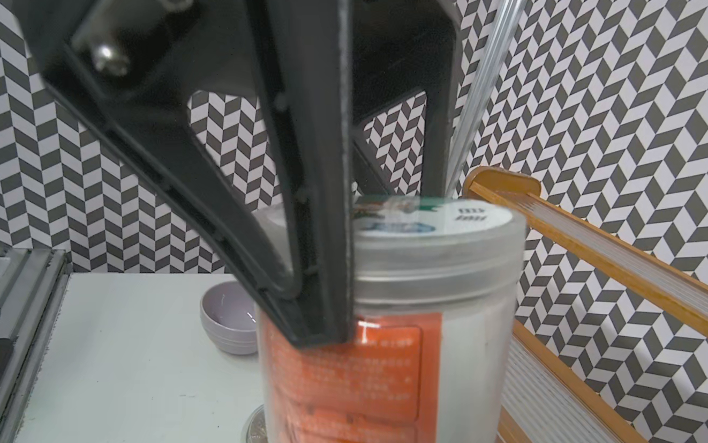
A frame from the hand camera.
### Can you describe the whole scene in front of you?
My black gripper is at a clear-lidded container with an orange label, above a white surface. A small bowl sits behind it, and a wood-edged rack stands on the right. The backdrop is covered in a grey, white and dark geometric pattern.

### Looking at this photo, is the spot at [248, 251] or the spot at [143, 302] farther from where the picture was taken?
the spot at [143, 302]

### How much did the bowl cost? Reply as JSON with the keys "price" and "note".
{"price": null, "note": "I can't tell the bowl's price from the photo."}

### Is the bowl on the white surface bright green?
No, the bowl is a pale greyish purple.

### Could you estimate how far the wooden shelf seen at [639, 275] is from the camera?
261 millimeters

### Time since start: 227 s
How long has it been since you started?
227 seconds

